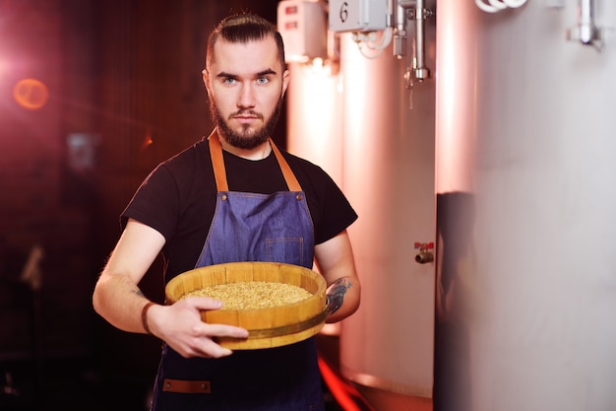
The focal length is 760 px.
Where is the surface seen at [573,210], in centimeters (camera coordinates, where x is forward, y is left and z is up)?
(166, -58, -1)

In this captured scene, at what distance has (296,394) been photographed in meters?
1.96

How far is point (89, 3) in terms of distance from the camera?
4.80 m

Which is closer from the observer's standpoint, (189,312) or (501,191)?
(189,312)

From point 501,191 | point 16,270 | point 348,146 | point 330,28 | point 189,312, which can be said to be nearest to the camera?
point 189,312

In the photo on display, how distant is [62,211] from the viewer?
4.86 metres

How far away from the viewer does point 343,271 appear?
2100 mm

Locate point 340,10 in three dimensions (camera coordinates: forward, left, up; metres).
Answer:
(2.67, -0.12, 0.68)

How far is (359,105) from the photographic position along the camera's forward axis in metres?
3.13

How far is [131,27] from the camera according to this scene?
173 inches

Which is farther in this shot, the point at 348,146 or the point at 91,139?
the point at 91,139

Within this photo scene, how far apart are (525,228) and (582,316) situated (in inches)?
9.0

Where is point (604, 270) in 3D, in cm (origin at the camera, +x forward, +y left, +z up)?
(166, -65, -14)

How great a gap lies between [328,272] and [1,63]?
337 cm

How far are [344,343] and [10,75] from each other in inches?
109

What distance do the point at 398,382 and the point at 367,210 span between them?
2.34ft

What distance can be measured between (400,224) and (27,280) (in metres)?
2.59

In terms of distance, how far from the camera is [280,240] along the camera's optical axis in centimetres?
198

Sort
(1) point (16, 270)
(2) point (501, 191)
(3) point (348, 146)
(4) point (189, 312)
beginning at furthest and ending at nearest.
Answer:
(1) point (16, 270)
(3) point (348, 146)
(2) point (501, 191)
(4) point (189, 312)

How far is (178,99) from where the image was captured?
14.2 ft

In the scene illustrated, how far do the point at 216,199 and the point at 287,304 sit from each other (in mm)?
490

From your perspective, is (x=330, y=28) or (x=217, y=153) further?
(x=330, y=28)

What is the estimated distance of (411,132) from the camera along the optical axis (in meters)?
2.97
